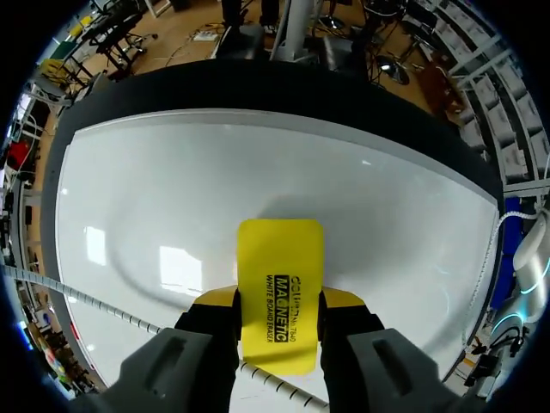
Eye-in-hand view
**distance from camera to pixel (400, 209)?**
14.7cm

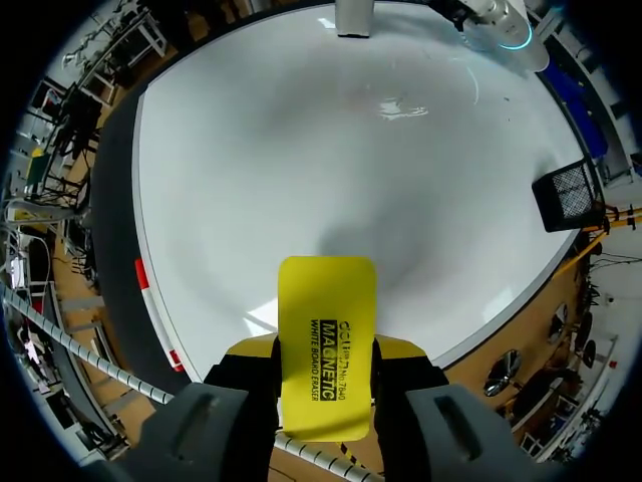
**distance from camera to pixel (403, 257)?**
17.4cm

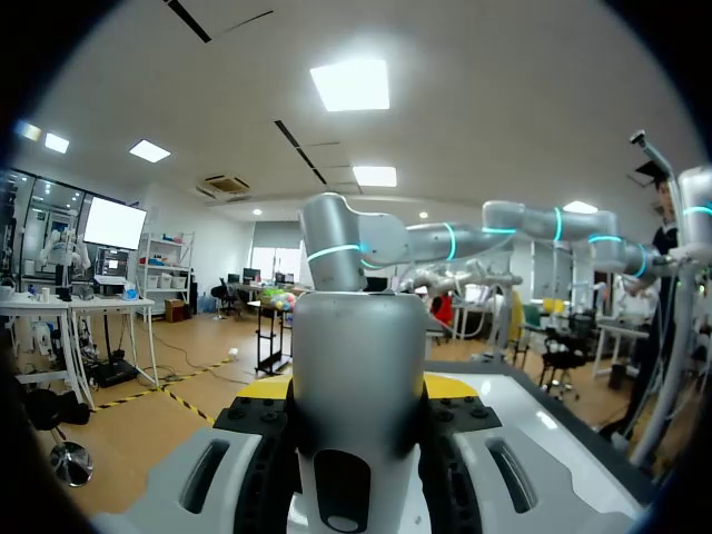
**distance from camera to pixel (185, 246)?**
391.1cm

